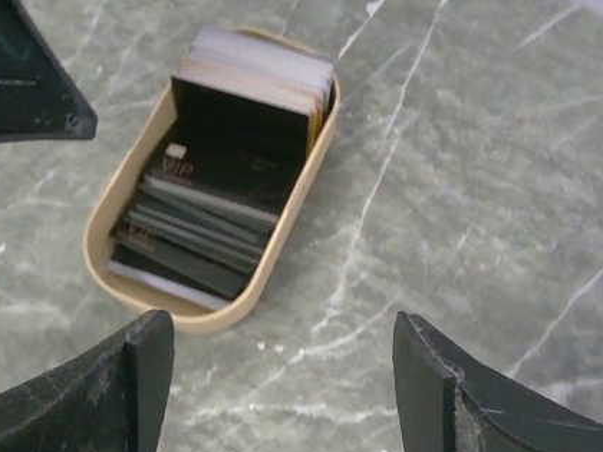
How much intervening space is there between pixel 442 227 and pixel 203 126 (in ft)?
0.541

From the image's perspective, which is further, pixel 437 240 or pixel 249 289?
pixel 437 240

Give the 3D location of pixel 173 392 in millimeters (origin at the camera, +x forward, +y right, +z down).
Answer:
(356, -74, 96)

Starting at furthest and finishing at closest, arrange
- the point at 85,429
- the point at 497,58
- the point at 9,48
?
1. the point at 497,58
2. the point at 9,48
3. the point at 85,429

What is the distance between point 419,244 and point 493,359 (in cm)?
8.3

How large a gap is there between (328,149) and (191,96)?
0.319ft

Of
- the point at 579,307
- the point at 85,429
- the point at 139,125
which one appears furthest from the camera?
the point at 139,125

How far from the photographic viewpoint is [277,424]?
0.351 metres

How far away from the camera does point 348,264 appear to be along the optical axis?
0.389m

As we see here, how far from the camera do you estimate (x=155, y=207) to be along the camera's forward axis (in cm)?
37.5

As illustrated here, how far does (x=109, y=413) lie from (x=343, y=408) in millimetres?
268

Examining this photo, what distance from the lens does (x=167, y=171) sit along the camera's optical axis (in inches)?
14.99

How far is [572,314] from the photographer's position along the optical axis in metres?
0.379

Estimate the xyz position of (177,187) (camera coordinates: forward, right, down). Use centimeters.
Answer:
(37.7, -7.5, -2.3)

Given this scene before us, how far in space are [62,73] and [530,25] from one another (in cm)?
34.2

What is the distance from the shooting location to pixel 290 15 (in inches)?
18.13

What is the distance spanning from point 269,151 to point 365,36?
12.9cm

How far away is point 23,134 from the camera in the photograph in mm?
265

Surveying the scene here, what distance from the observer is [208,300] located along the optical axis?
0.359 m

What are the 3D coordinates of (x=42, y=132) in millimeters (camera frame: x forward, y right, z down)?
(271, -112, -40)

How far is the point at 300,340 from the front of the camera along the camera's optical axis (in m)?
0.370

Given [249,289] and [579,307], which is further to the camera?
[579,307]

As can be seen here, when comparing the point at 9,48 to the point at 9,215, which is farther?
the point at 9,215
